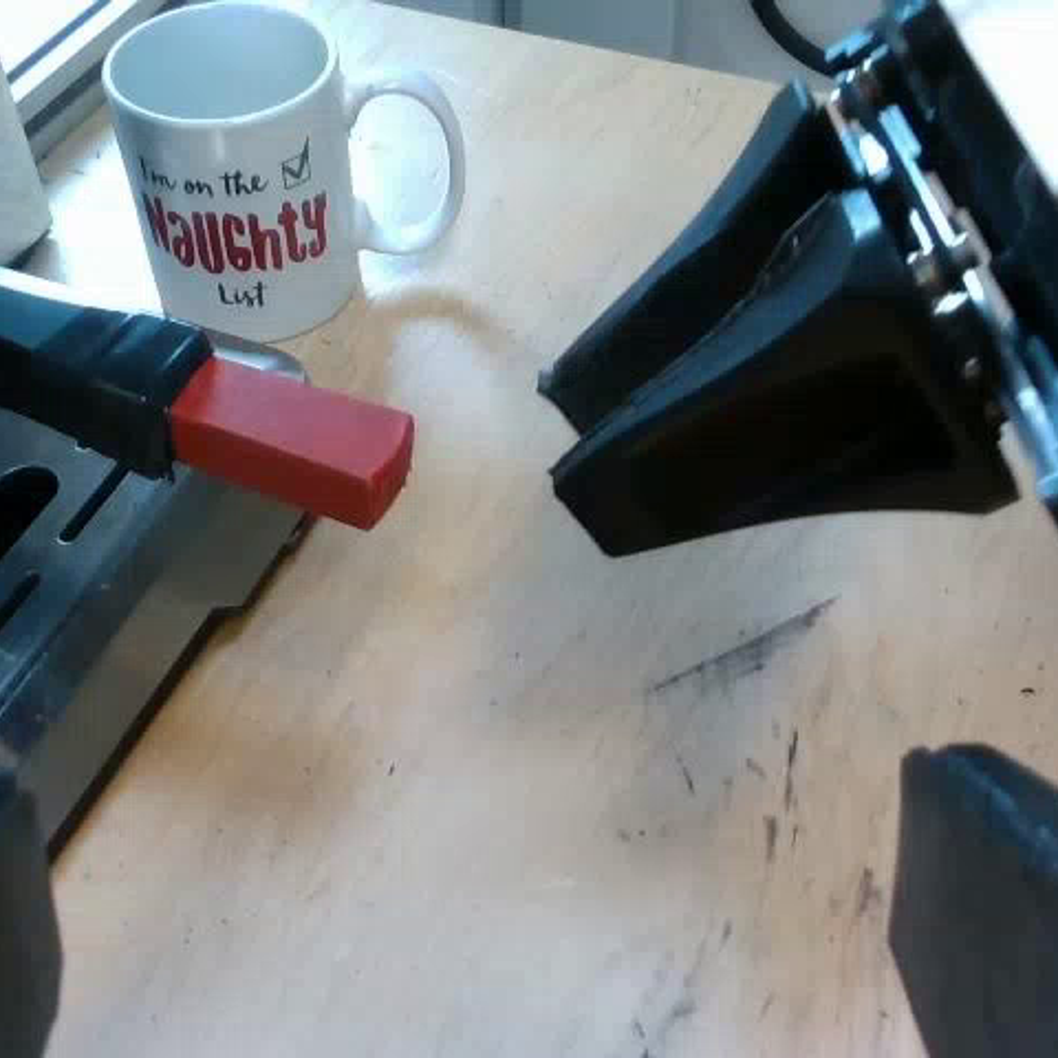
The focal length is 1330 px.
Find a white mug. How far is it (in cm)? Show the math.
Pixel: (265, 210)
Edge pixels: (135, 200), (452, 112)
Size in the image = √((452 - 135)² + (200 - 112)²) = 329 px
Actual size ≈ 11.8 cm
Distance = focal length × actual size / size in the image = 1330 × 11.8 / 329 = 47.7 cm
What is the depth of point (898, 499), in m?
0.231
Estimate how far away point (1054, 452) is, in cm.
17.7
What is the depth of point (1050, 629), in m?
0.413
